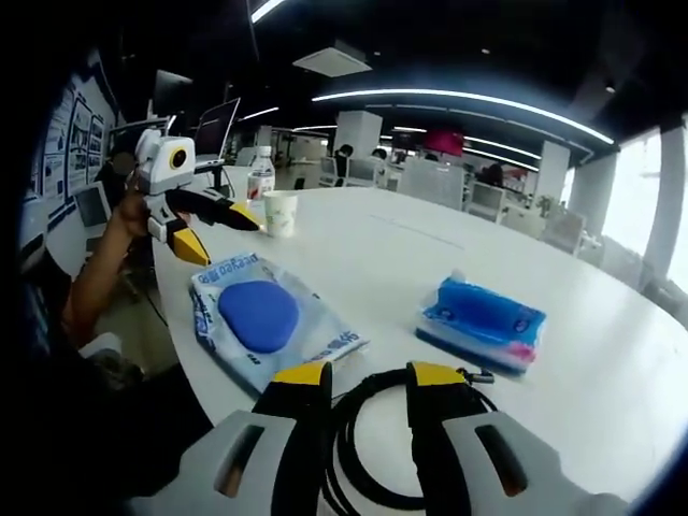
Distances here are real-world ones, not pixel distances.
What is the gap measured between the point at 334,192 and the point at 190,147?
80.0cm

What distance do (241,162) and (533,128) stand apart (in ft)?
18.190

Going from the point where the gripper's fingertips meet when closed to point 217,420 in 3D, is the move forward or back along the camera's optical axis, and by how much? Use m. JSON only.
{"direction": "back", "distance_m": 0.019}

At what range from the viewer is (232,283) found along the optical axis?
24.4 centimetres

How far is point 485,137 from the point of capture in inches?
159.27

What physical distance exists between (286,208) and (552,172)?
234.05 inches

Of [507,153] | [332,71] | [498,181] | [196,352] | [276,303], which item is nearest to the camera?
[196,352]

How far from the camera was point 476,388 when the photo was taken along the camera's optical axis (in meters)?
0.171

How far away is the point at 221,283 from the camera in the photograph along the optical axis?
0.787 feet

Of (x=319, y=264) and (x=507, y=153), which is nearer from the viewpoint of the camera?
(x=319, y=264)

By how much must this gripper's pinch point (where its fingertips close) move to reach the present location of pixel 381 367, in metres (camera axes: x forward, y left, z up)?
(0.063, -0.002, -0.040)

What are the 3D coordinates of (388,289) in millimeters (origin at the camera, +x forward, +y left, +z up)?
(312, -31, -39)

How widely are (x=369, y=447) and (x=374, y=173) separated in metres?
3.221

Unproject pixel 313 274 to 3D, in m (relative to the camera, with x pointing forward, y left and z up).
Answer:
(0.322, 0.076, -0.019)

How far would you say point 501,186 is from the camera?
2390mm

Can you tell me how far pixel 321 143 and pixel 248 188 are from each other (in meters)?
5.234

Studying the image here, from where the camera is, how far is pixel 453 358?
0.206 m

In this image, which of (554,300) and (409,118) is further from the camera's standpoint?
(409,118)

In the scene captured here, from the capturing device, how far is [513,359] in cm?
17.8

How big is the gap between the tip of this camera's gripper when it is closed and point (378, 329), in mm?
110

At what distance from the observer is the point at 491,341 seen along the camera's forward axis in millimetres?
194

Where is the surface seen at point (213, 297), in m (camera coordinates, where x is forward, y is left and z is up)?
(0.216, 0.174, -0.041)

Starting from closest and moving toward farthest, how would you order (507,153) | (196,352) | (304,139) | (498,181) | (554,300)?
(196,352), (554,300), (498,181), (507,153), (304,139)

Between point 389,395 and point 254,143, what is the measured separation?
230.74 inches

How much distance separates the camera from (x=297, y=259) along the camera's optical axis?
1.171 feet

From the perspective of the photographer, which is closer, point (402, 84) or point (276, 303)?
point (276, 303)

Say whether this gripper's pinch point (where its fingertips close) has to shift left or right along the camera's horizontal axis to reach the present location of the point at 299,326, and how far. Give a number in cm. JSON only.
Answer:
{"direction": "left", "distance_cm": 7.4}
